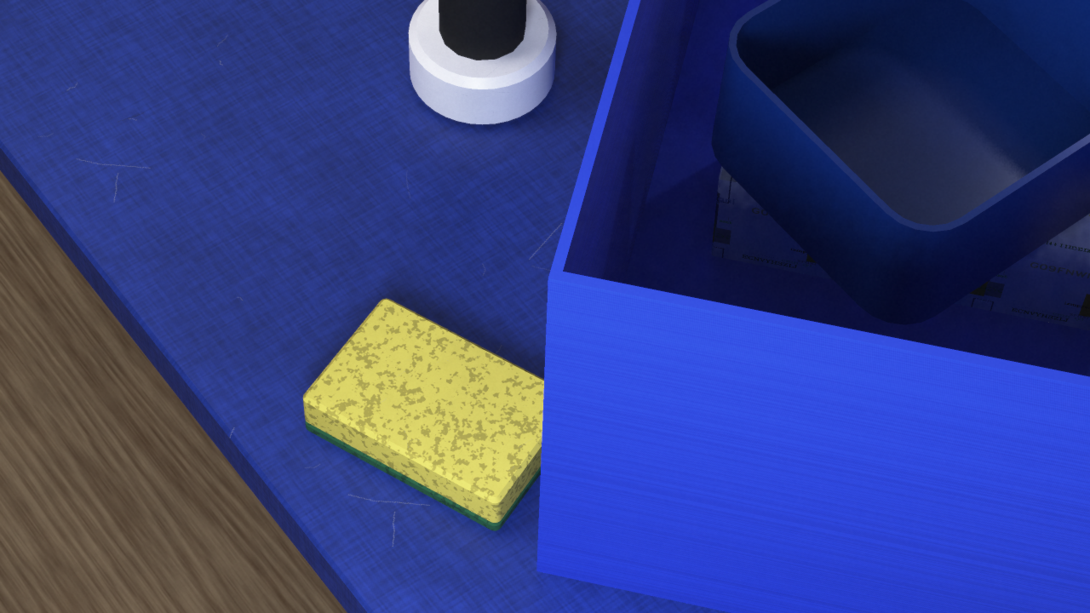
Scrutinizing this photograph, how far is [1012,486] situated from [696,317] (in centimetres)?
15.0

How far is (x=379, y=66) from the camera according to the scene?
1323 millimetres

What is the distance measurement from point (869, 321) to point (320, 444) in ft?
0.89

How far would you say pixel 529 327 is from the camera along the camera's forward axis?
1.23 metres

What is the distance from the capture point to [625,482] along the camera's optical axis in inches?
42.22

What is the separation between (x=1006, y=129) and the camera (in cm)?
119.4

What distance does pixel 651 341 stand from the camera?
98.8 centimetres

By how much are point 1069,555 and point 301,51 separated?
0.50 metres

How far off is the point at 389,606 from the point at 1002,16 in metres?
0.41

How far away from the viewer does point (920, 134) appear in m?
1.19

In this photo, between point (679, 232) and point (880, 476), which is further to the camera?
point (679, 232)

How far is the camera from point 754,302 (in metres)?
1.24

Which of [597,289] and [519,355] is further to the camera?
[519,355]

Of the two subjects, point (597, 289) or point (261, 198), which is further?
point (261, 198)

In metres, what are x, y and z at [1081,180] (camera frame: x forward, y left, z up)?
(1.133, -0.237, 0.056)

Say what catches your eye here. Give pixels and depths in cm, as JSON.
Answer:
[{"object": "sponge", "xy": [433, 413], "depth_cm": 116.5}]

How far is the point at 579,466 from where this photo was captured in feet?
3.51

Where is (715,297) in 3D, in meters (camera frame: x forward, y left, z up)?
(1.237, -0.083, 0.004)
